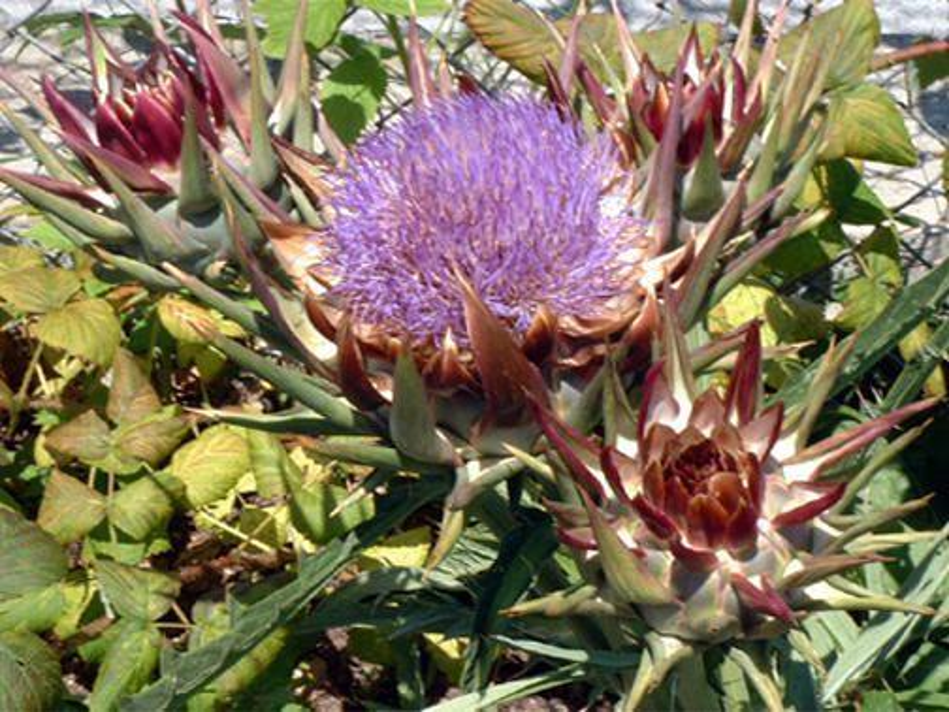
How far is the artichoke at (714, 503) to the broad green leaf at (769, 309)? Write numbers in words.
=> Twenty-seven centimetres
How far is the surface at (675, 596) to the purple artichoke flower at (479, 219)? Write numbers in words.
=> Twelve centimetres
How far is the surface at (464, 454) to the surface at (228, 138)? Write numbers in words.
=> Thirteen centimetres
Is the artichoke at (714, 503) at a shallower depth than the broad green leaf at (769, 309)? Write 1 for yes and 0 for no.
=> 1
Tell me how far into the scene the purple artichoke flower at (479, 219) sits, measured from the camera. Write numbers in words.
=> Sixty-one centimetres
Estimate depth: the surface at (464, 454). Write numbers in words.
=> Sixty-one centimetres
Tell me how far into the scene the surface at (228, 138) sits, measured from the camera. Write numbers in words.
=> Sixty-seven centimetres
